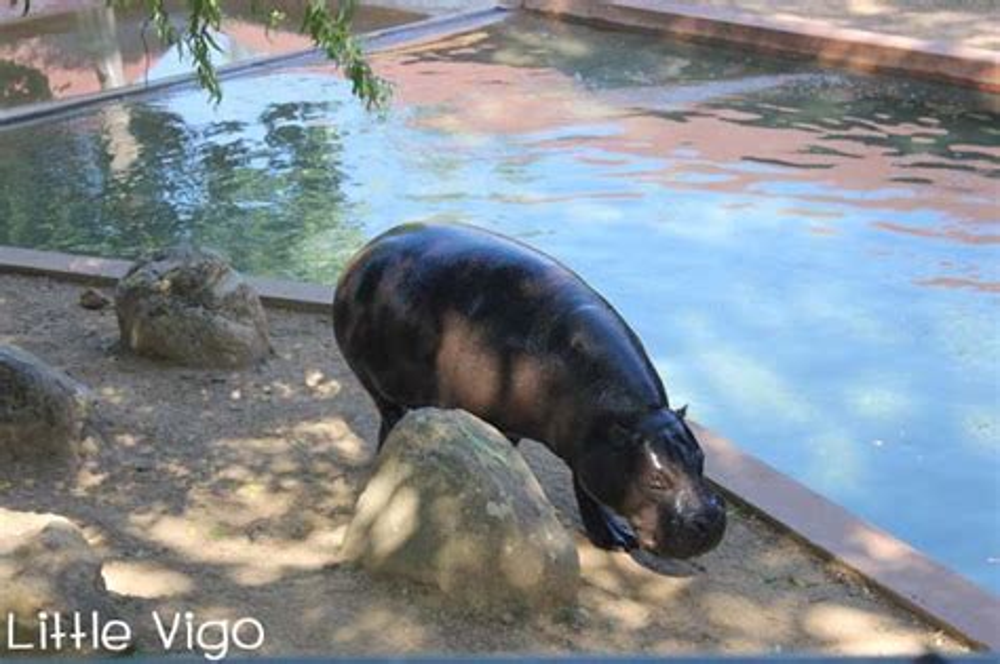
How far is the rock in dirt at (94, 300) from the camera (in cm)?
641.0
